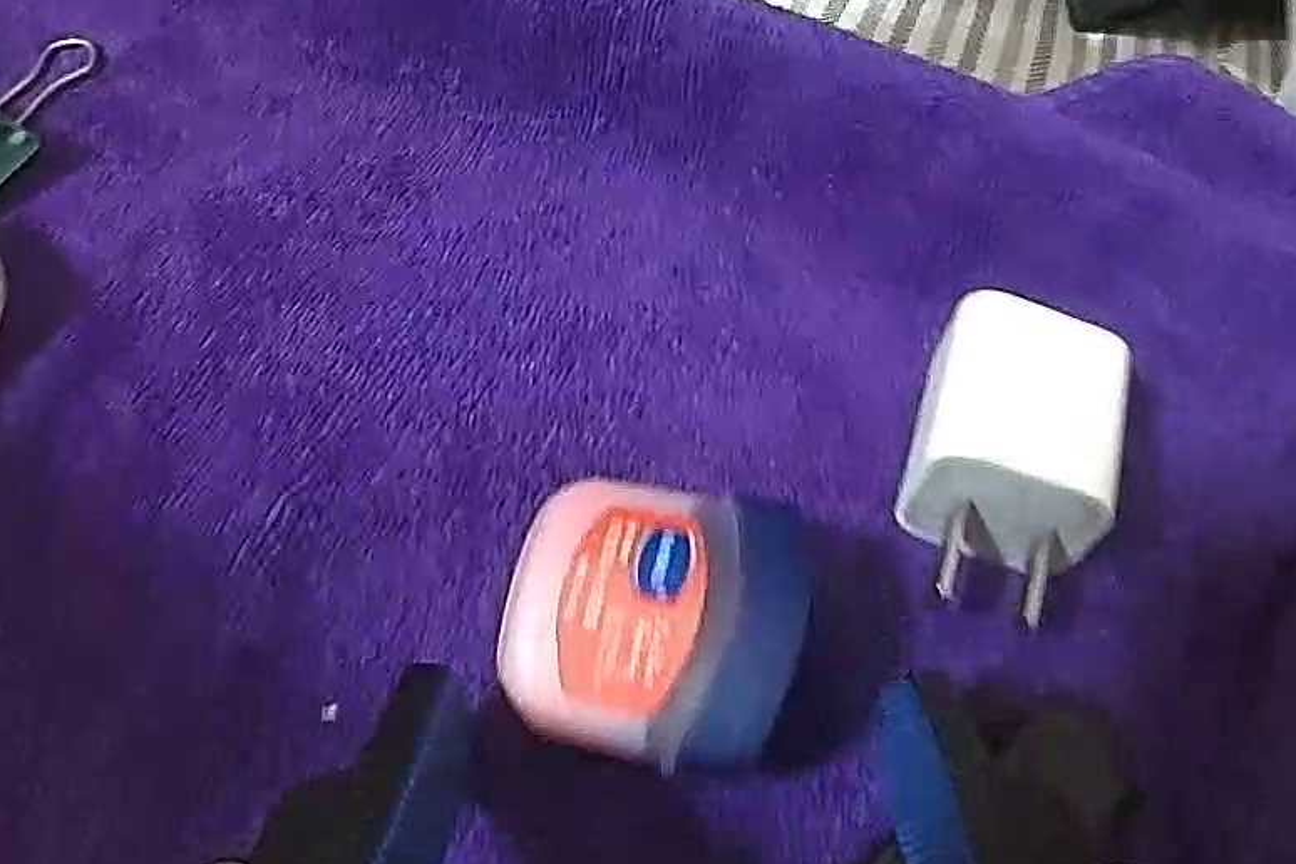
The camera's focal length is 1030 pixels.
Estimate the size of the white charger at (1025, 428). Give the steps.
True span ≈ 3.6 cm
Edges: (993, 559), (1055, 310)
Span in pixels = sqrt((1055 - 993)^2 + (559 - 310)^2) = 257 px
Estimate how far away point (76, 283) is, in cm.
16.2
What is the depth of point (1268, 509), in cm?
13.7
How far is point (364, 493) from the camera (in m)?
0.146
